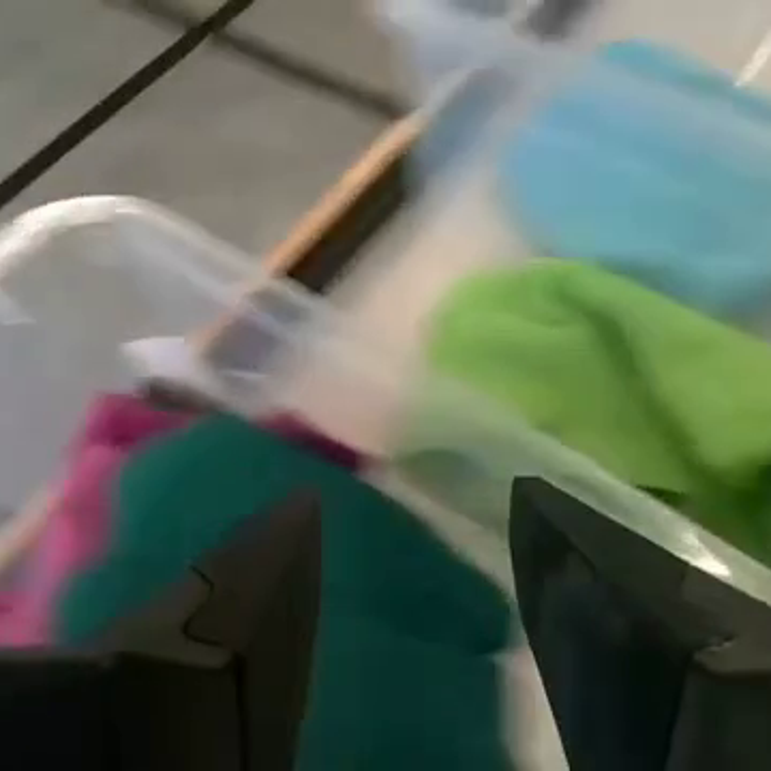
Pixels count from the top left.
how far to the dark green towel seen at (356, 590) from gripper tips in each direction
Left: 0.4 in, down: 1.6 in, forward: 1.4 in.

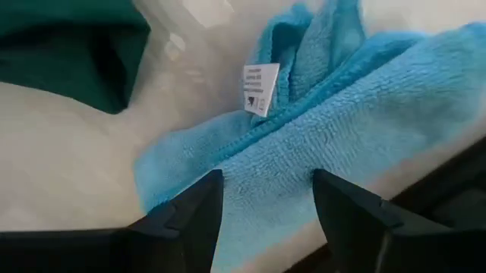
how far to the white tag from gripper tips in each direction
Left: 0.1 in, up: 1.6 in, forward: 0.7 in.

